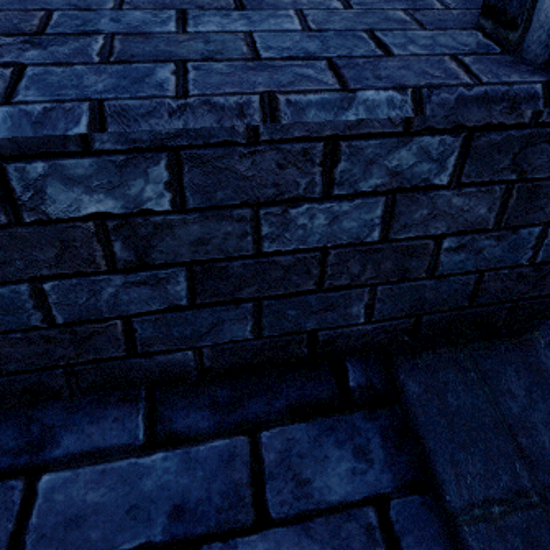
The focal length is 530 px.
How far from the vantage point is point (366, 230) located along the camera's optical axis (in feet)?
4.97

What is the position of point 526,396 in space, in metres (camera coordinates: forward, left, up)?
(1.77, -0.85, -0.40)

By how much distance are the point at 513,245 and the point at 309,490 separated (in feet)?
3.20

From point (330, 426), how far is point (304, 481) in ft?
0.63

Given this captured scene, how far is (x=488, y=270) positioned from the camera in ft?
5.69

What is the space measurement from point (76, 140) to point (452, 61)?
101cm

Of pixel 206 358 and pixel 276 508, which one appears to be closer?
pixel 276 508

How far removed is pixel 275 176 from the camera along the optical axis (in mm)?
1326

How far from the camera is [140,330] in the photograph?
65.6 inches

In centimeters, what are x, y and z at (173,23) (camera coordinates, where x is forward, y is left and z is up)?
(152, 30, 76)

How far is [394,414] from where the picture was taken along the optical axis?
1.78m

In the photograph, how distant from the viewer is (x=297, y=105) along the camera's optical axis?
4.00 ft

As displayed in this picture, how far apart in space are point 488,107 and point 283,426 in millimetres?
1144

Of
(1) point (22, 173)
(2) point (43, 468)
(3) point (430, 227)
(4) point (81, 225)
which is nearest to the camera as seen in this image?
(1) point (22, 173)

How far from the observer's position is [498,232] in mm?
1609

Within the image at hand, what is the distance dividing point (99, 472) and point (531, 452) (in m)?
1.28

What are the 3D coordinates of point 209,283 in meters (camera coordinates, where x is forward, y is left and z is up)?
(1.57, 0.18, -0.01)

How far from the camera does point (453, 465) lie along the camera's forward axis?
163 centimetres

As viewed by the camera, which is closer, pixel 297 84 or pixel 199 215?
pixel 297 84

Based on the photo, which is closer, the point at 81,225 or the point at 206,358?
the point at 81,225

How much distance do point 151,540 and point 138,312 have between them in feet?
1.95

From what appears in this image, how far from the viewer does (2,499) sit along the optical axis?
64.7 inches

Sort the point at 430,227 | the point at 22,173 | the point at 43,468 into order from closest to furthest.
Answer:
the point at 22,173, the point at 430,227, the point at 43,468
